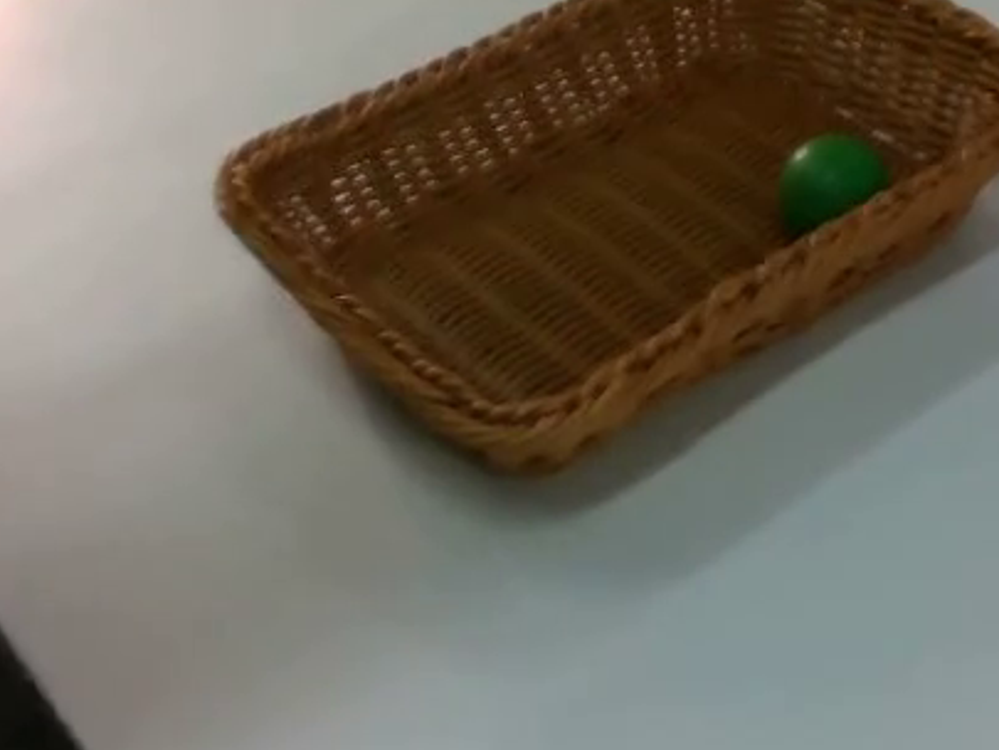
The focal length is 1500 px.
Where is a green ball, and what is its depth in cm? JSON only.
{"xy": [834, 173], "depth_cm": 57.1}
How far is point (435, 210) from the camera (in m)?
0.616
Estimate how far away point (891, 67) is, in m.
0.637
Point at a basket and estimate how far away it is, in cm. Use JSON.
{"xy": [534, 228], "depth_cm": 61.5}
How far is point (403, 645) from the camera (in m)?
0.487
